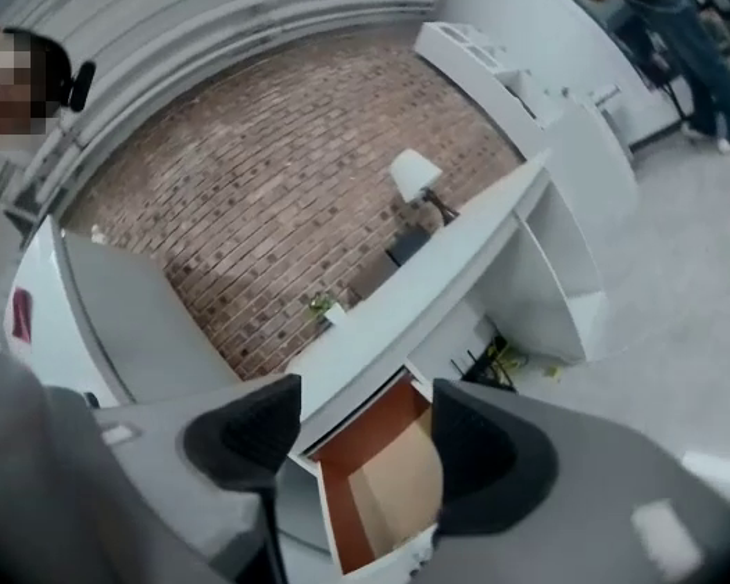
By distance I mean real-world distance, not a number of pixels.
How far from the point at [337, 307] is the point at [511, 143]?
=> About 187.4 centimeters, straight-line.
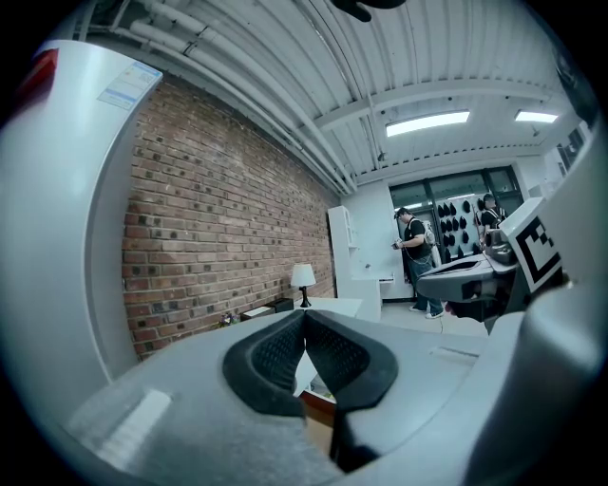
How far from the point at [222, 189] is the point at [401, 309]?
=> About 328.9 centimeters, straight-line.
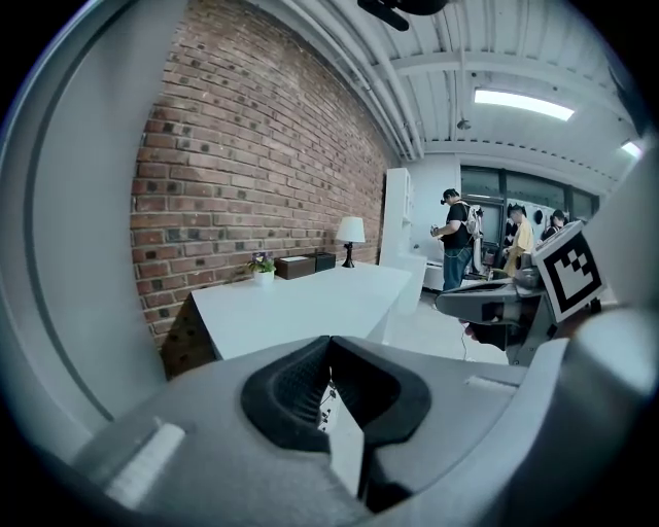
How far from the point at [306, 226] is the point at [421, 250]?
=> About 264.6 centimeters, straight-line.
